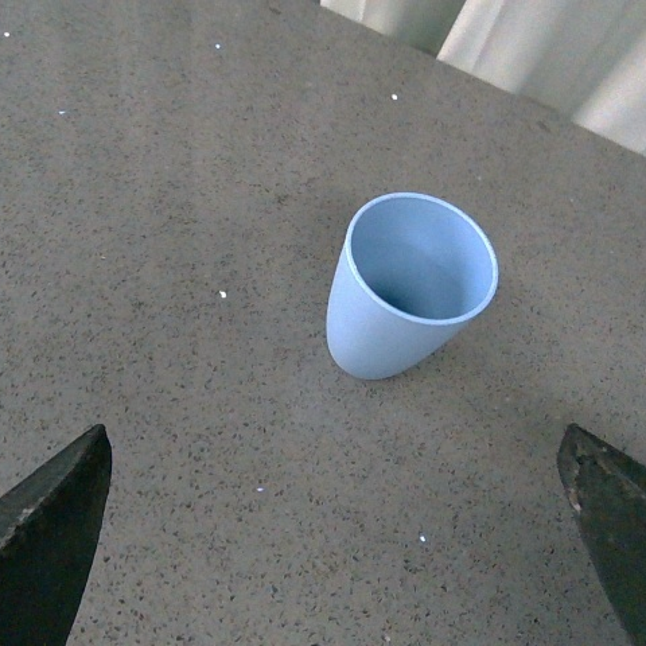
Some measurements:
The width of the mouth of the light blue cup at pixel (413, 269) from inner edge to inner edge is 7.5 cm.
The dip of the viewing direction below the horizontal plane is 57°.
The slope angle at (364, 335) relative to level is 81°.
